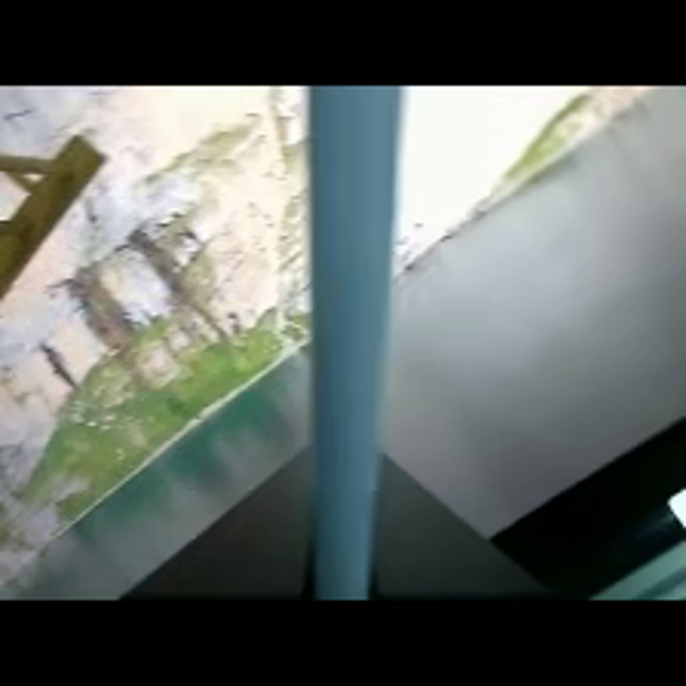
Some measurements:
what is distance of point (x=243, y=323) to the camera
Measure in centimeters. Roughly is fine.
45 centimeters

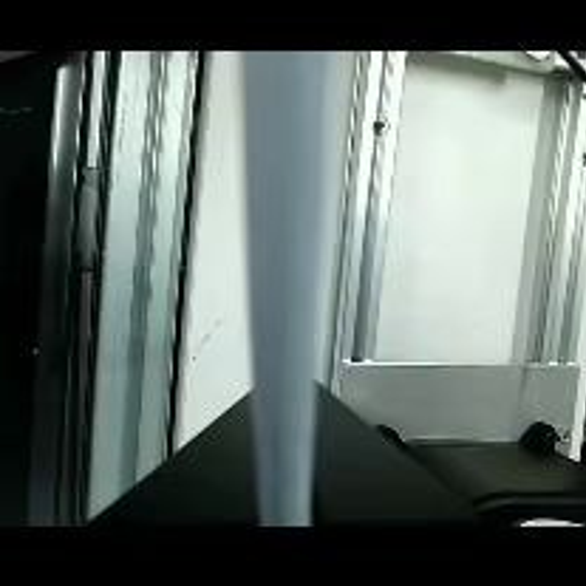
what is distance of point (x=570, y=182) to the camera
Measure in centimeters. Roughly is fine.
40 centimeters

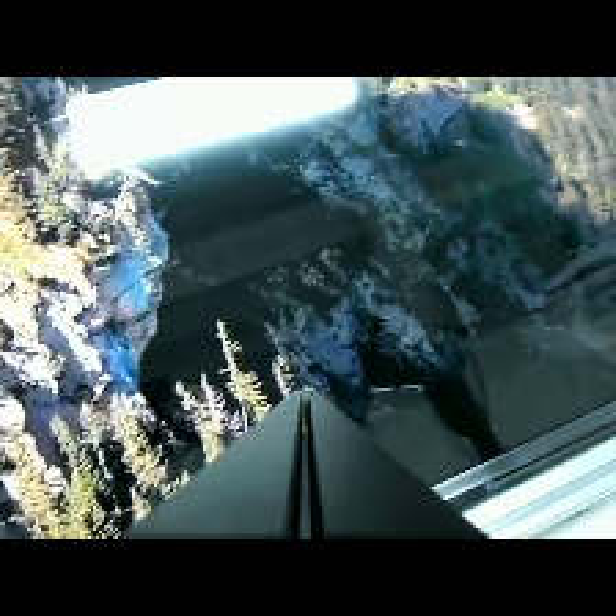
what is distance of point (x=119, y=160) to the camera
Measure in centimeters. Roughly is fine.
44 centimeters

